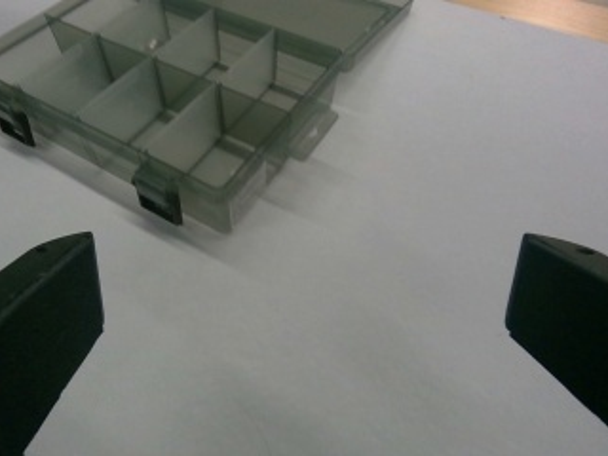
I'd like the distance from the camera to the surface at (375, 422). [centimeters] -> Its depth is about 18.1 cm.
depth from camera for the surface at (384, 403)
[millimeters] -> About 185 mm.
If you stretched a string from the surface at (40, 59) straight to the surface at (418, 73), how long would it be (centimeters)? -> It's about 27.0 cm.
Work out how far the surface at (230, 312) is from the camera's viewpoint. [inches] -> Its depth is about 7.9 in.
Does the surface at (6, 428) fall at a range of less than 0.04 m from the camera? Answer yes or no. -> no
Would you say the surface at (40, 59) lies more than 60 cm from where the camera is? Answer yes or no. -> no
